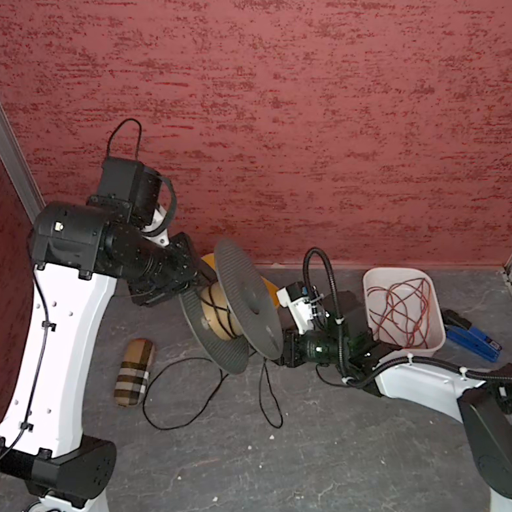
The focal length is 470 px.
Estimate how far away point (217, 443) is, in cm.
93.6
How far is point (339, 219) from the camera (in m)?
1.148
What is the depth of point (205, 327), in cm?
68.4
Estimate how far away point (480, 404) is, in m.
0.518
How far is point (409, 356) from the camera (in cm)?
65.8
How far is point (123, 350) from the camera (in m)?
1.051
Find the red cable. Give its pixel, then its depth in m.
(409, 299), 1.164 m
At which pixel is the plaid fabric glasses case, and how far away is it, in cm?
(138, 356), 101.8 cm
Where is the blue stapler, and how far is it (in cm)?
(470, 337), 106.1 cm
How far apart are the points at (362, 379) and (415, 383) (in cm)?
9.8
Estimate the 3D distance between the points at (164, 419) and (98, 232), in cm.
60.9
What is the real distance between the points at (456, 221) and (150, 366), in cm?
80.2
